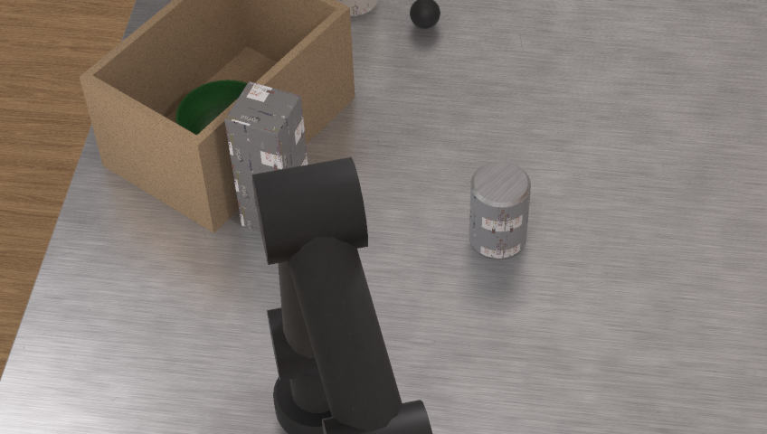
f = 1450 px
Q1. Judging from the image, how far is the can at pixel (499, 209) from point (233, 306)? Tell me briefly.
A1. Around 0.35 meters.

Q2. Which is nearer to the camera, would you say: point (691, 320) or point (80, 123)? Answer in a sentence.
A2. Point (691, 320) is nearer.

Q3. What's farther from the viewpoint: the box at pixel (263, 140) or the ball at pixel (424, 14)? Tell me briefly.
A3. The ball.

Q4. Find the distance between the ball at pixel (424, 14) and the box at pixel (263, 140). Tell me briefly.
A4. Roughly 0.45 meters in a straight line.

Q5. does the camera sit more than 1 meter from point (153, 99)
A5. Yes

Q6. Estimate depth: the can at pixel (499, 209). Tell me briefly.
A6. About 1.77 meters from the camera.

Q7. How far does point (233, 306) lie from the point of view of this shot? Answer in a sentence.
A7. It's roughly 1.81 meters from the lens.

